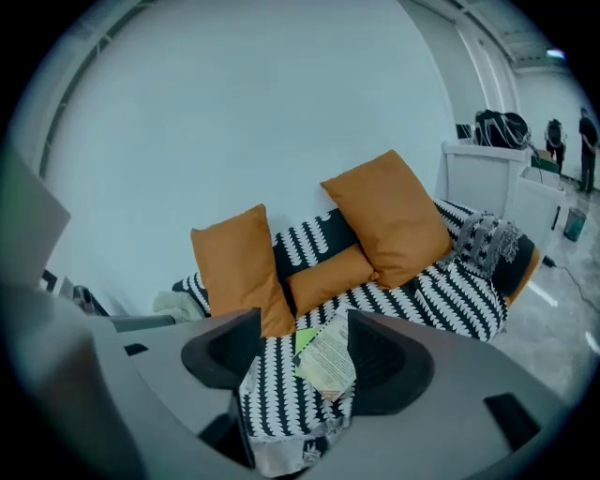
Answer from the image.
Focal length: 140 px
Relative to the camera, pixel <335, 295> sits at a depth of 21.3 inches.
Weighing pixel <252, 354> against pixel <361, 223> for camera distance, the nearer is pixel <252, 354>.
The z-distance from the camera to pixel <388, 282> is 18.7 inches.
